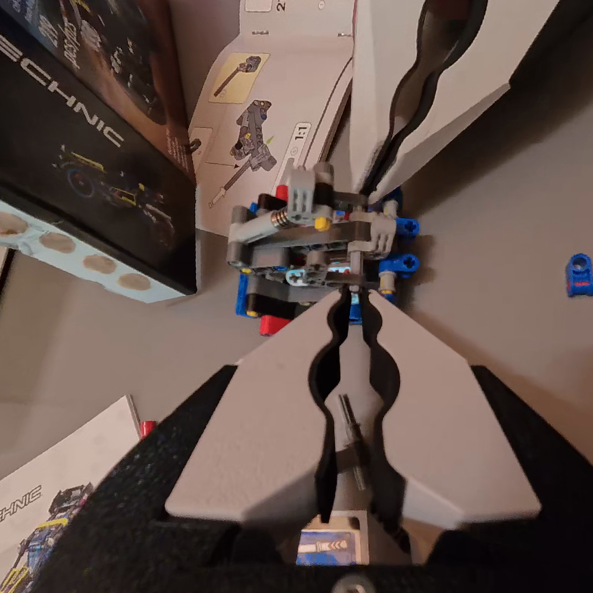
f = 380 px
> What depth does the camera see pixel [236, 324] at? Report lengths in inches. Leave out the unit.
7.9
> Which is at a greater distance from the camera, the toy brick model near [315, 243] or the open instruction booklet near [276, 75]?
open instruction booklet
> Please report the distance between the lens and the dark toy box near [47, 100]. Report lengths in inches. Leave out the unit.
6.6
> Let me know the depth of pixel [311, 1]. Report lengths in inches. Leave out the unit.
9.8
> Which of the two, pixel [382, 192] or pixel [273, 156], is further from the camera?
pixel [273, 156]
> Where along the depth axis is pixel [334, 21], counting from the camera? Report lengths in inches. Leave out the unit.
9.4
